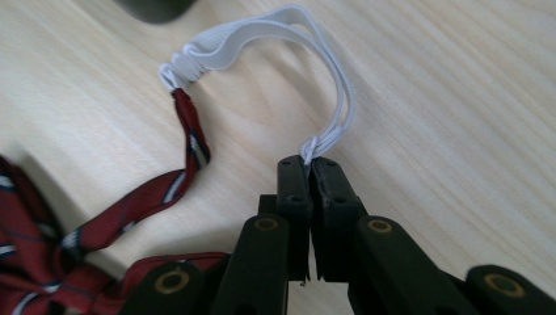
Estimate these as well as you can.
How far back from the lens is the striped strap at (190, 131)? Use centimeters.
12.3 centimeters
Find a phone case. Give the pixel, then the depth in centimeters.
I'd need a view that shows the phone case, and this one doesn't.
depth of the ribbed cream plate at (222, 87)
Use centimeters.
I don't see the ribbed cream plate anywhere in the frame.
